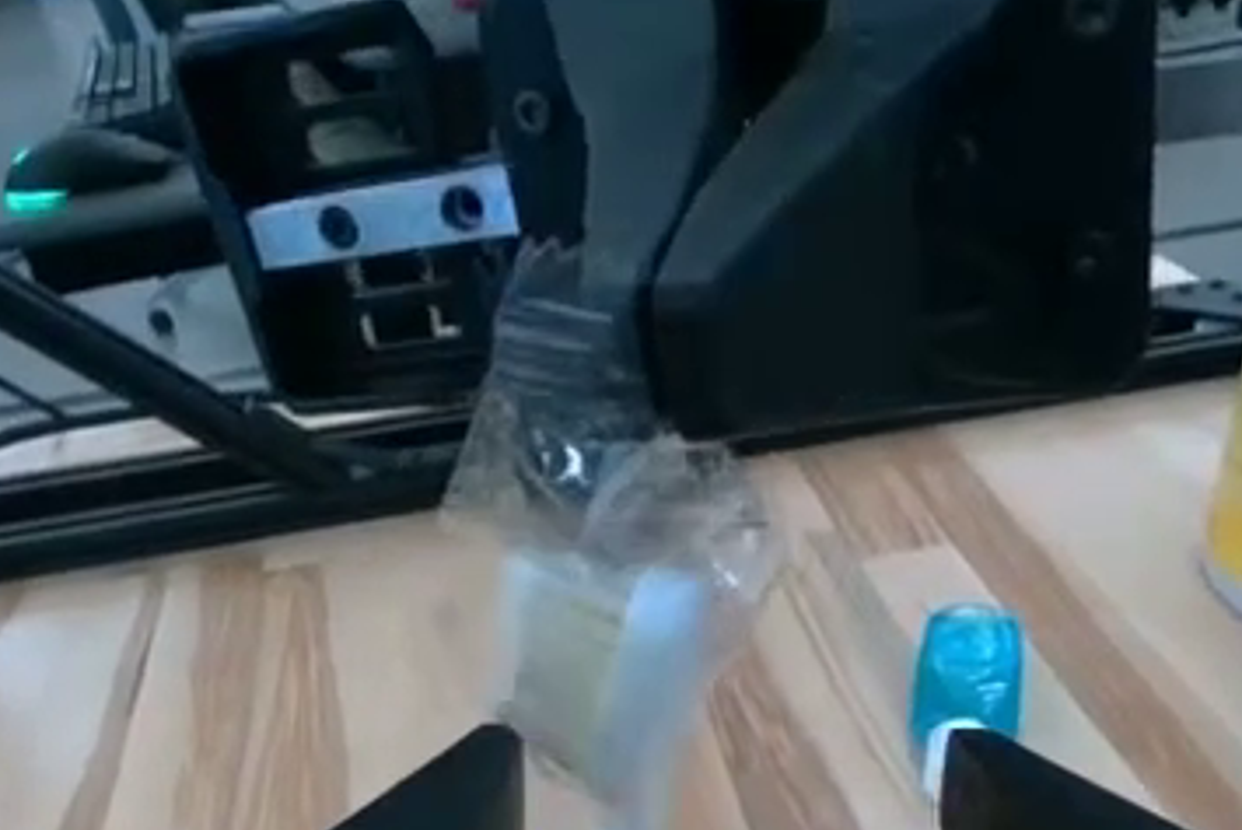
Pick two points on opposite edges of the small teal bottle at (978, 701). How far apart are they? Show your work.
True span ≈ 3.6 cm
Endpoints: (915, 697), (1020, 704)
Span in pixels = √((1020 - 915)² + (704 - 697)²) = 105 px
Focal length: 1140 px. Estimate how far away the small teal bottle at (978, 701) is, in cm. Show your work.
Distance = focal length · true span / span in pixels = 1140 · 3.6 / 105 = 39.1 cm
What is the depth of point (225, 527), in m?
0.556
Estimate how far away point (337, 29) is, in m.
0.159
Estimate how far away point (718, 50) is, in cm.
11.9
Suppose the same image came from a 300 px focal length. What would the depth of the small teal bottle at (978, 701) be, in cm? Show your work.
Distance = focal length · true span / span in pixels = 300 · 3.6 / 105 = 10.3 cm
